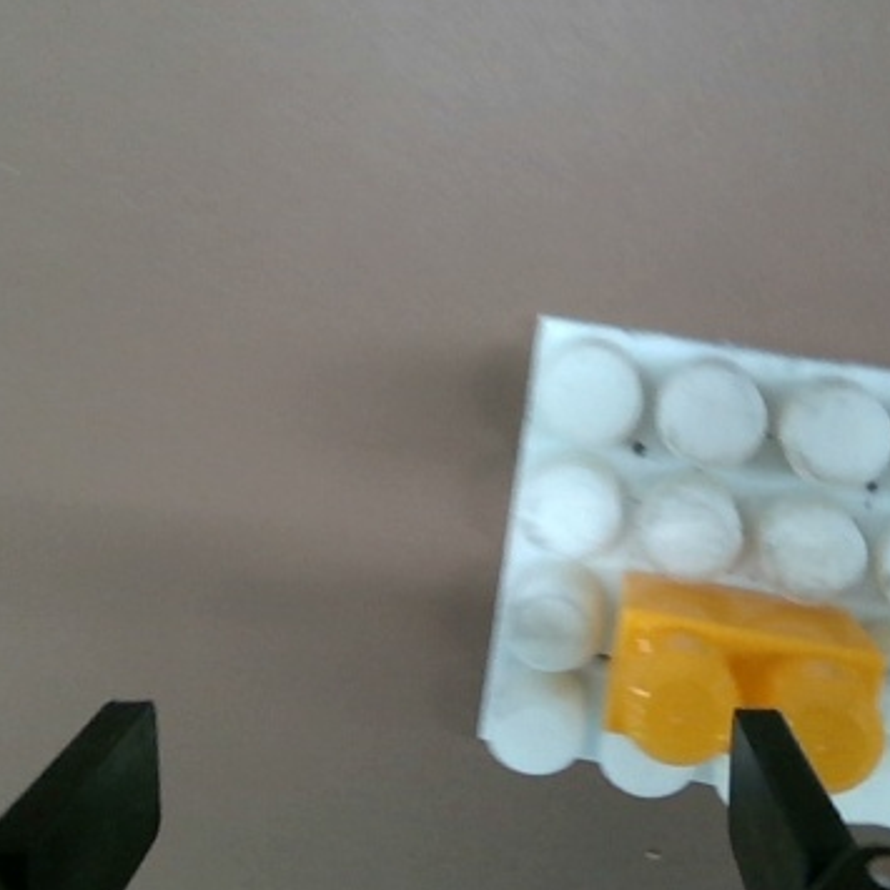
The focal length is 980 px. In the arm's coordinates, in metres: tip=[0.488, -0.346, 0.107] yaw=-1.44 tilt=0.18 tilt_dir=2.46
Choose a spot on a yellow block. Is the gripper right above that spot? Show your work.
Yellow block: pixel (750, 683)
Where the gripper would land: (518, 518)
Error right in the picture ≈ 0.058 m
Error up in the picture ≈ -0.027 m
Picture right, in the arm's axes = (cos(yaw), sin(yaw)) = (cos(-1.44), sin(-1.44)) = (0.130, -0.991)
Picture up, in the arm's axes = (-sin(yaw), cos(yaw)) = (0.991, 0.130)
Move = error right × picture right + error up × picture up = 0.058 × (0.130, -0.991) + (-0.027) × (0.991, 0.130) = (-0.019, -0.061) m
Target = tip + move = (0.488, -0.346) + (-0.019, -0.061) = (0.469, -0.407) m
Length of the move = √((-0.019)² + (-0.061)²) = 0.064 m
Lined up (within 0.02 m)? 0.064 ≥ 0.02, so no
